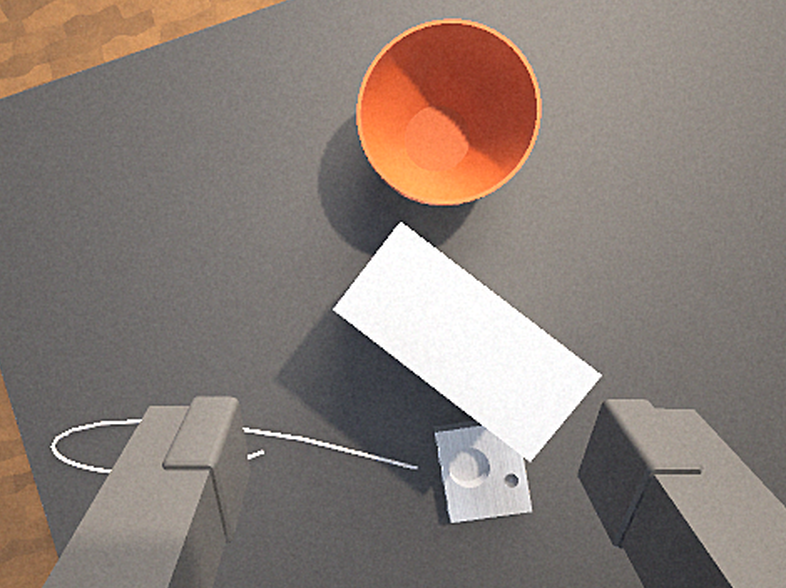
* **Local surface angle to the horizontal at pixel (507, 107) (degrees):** 58
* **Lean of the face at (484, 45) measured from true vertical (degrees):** 12
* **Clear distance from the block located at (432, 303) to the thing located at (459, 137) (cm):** 2.7
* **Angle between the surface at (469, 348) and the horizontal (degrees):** 0
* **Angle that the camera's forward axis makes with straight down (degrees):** 2
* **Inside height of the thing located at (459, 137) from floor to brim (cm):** 6.3
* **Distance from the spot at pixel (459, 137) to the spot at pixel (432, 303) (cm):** 18.3
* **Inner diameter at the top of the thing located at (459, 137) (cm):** 13.2
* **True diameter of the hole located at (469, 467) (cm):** 3.6
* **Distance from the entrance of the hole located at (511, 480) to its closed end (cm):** 1.5
